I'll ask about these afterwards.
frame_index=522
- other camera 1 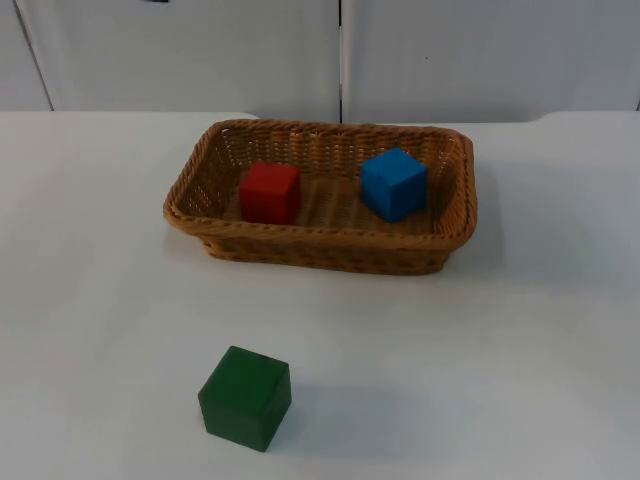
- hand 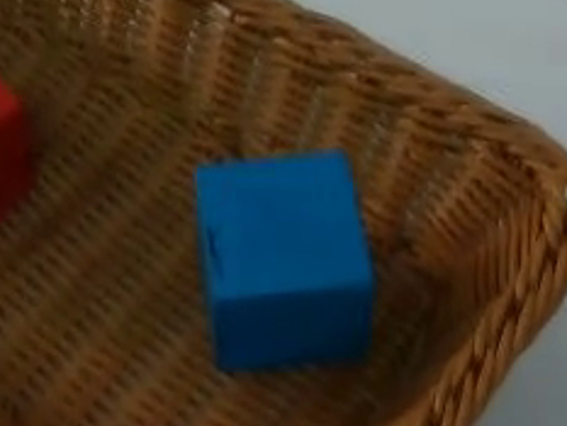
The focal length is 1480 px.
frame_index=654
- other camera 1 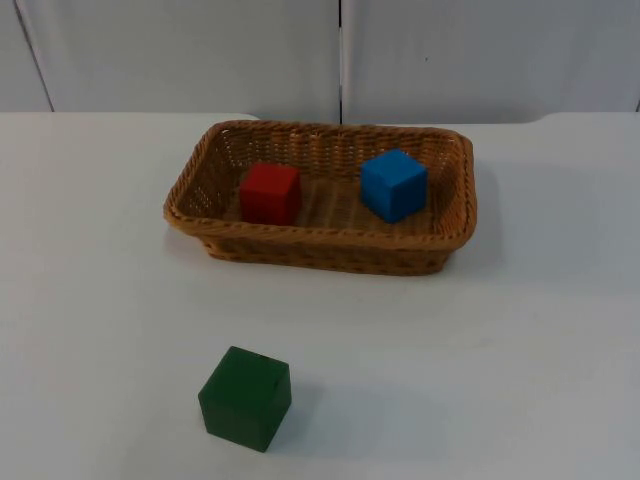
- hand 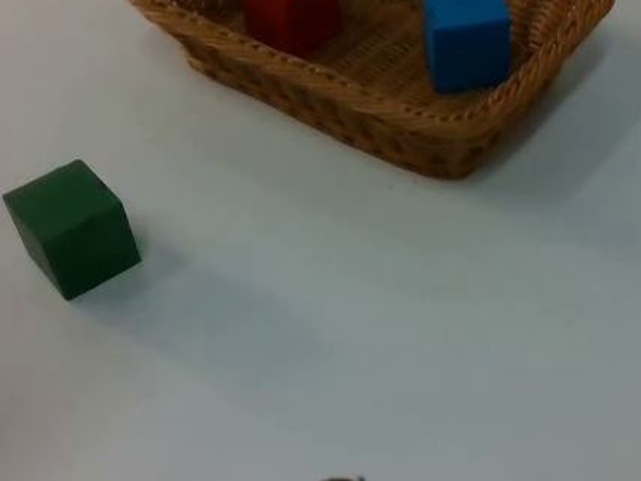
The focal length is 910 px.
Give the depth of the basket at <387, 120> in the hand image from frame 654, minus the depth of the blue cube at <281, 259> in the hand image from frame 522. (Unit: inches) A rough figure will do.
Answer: 3 in
